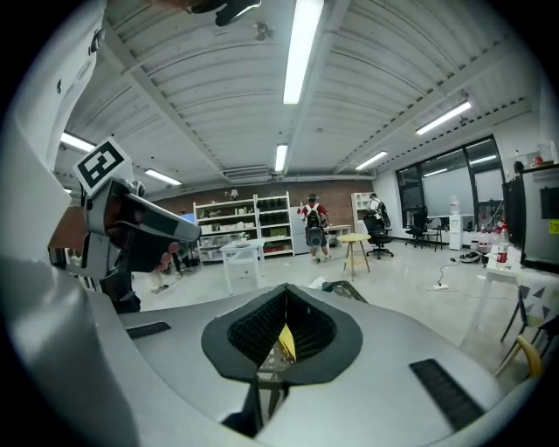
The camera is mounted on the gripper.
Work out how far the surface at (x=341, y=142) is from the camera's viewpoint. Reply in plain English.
The camera is separated from the surface at (x=341, y=142) by 284.0 centimeters.

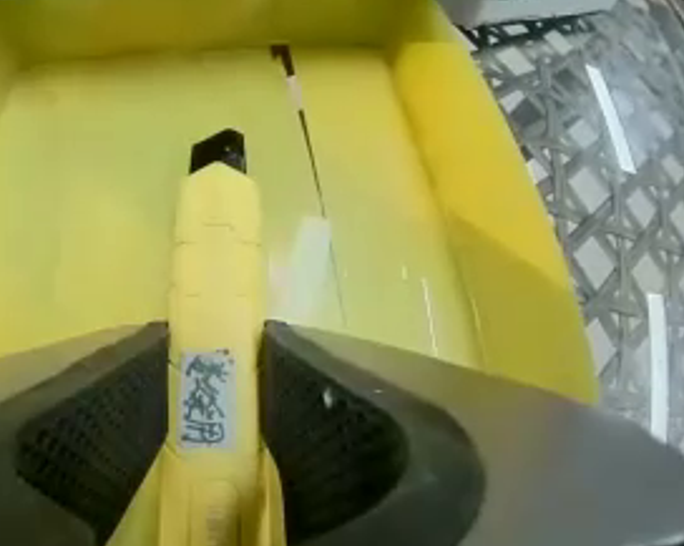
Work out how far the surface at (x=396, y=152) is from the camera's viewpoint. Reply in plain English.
The camera is separated from the surface at (x=396, y=152) by 15.8 centimeters.

